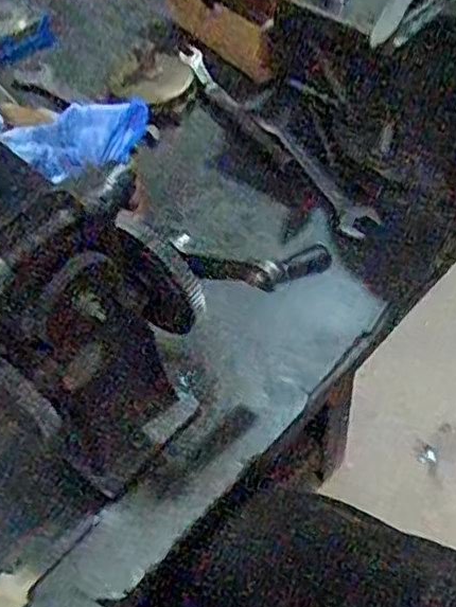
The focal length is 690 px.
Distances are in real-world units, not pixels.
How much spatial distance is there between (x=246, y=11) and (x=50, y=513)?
1.538 feet

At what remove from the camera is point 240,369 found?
45.9 cm

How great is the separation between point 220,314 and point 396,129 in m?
0.22

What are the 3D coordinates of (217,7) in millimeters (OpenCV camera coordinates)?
(-8, -278, 680)

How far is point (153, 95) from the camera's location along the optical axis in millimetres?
646

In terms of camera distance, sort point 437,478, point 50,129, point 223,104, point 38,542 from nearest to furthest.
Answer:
point 38,542
point 50,129
point 223,104
point 437,478

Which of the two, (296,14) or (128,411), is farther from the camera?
(296,14)

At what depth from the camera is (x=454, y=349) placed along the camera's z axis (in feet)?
3.89

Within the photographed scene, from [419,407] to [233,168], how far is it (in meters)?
0.65

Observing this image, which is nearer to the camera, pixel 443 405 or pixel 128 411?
pixel 128 411

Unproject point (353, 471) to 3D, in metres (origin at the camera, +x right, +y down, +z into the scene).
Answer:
(0.195, 0.262, 1.052)

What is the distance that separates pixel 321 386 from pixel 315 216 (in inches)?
6.00

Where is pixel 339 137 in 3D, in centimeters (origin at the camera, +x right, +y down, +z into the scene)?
(9.5, -14.0, 59.4)

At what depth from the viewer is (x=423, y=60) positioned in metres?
0.51

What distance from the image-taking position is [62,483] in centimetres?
41.4

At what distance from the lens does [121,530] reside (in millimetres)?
401

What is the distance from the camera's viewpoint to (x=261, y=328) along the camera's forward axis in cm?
46.8

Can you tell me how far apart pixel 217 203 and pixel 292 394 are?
7.88 inches

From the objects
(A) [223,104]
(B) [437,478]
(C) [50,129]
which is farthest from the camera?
(B) [437,478]

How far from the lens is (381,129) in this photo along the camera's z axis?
567mm

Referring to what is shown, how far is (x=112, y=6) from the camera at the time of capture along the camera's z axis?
778mm

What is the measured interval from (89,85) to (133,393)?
0.35m

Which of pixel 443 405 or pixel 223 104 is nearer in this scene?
pixel 223 104
